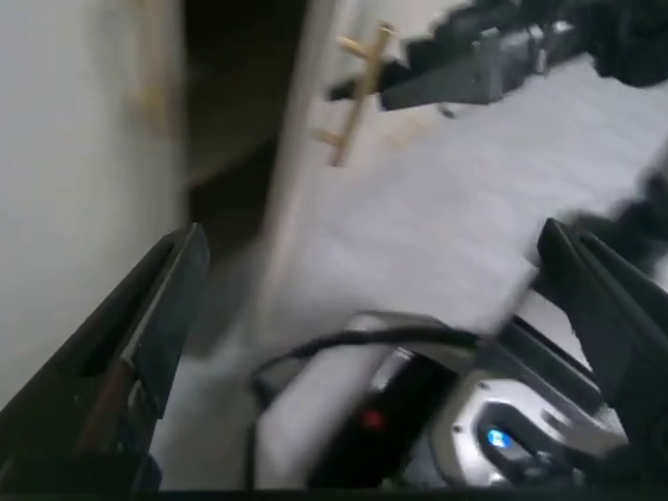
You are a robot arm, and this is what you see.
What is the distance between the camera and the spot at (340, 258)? 1.000 m
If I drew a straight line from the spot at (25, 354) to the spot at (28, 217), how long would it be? 0.202 m
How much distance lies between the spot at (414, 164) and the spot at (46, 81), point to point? 1.003 m
